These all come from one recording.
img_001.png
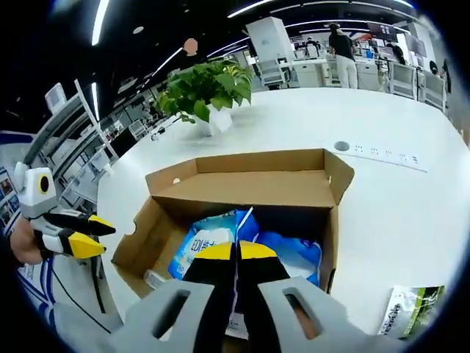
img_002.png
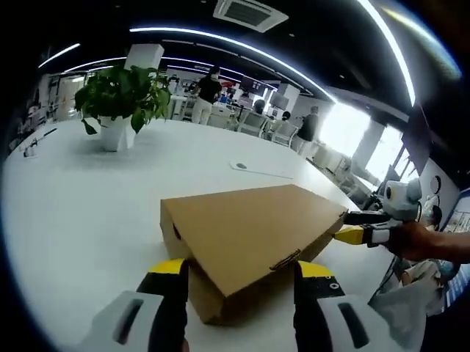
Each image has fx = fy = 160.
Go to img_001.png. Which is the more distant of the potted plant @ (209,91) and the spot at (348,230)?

potted plant @ (209,91)

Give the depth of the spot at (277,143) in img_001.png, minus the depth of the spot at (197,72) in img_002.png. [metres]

-4.345

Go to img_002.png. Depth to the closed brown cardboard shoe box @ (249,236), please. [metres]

0.130

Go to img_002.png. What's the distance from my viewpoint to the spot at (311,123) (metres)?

2.889

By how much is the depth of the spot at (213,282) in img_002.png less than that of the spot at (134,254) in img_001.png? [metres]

0.124

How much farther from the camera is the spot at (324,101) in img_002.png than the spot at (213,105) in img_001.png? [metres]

3.870

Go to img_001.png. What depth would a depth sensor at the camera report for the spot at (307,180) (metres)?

0.207

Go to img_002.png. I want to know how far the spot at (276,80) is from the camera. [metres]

5.003

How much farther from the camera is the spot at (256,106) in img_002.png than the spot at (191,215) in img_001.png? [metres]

2.149

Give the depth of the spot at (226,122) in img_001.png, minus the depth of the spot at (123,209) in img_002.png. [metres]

0.350

